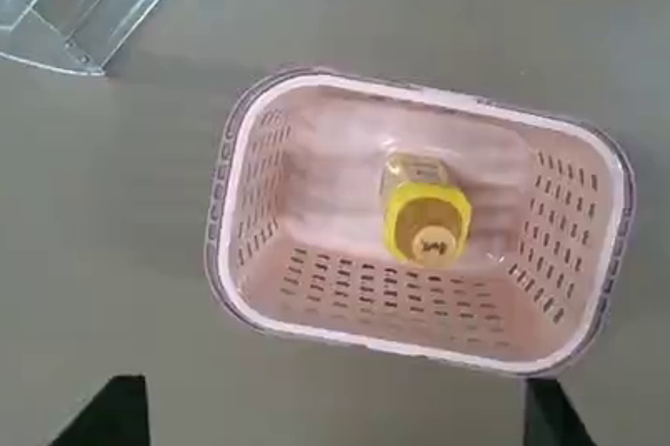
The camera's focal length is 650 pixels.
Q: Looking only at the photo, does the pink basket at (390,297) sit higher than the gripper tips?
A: Yes.
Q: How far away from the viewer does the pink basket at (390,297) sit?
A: I'd estimate 534 millimetres.
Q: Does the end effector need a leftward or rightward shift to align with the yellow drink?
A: Right!
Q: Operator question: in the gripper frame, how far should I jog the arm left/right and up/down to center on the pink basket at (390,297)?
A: You'd move 15 millimetres right and 94 millimetres down.
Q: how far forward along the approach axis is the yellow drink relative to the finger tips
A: The yellow drink: 294 millimetres.
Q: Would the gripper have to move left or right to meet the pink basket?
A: right
